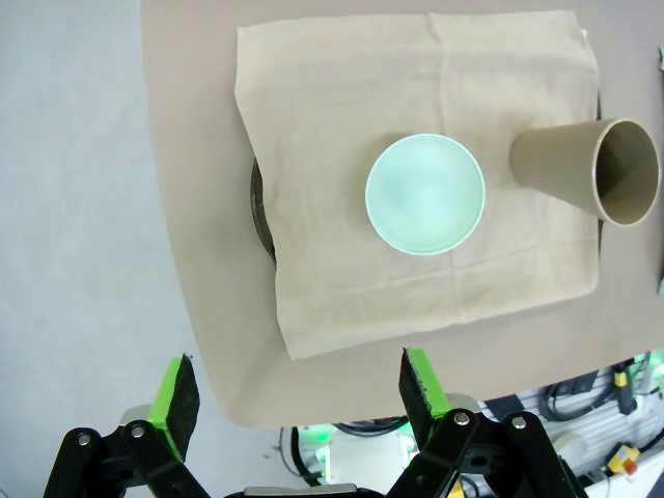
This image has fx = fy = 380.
Q1. Where along the depth axis is pixel column 56, row 99, counting from the camera? No need to be exact. Answer in a sentence.
A1. The distance from the camera to pixel column 56, row 99 is 116 cm.

Q2. How much distance separates the camera from pixel column 58, row 321? No need to be exact. Answer in a sentence.
A2. The scene depth at pixel column 58, row 321 is 142 cm.

Q3. Which is nearest the camera out of pixel column 130, row 236 and pixel column 352, row 210? Answer in a sentence.
A3. Depth-wise, of pixel column 130, row 236 and pixel column 352, row 210, the nearer is pixel column 352, row 210.

Q4. Out of pixel column 51, row 327 and pixel column 56, row 37, which one is the farther away? Answer in a sentence.
A4. Measured from the camera, the farther of pixel column 51, row 327 and pixel column 56, row 37 is pixel column 51, row 327.

Q5. Straight-line distance, pixel column 58, row 321 to pixel column 56, row 37? No need to be exact. Answer in a sentence.
A5. As the crow flies, pixel column 58, row 321 to pixel column 56, row 37 is 127 cm.

Q6. How far into the scene is pixel column 112, row 119, counting from the camera? No need to be exact. Answer in a sentence.
A6. Relative to the camera, pixel column 112, row 119 sits at a depth of 120 cm.

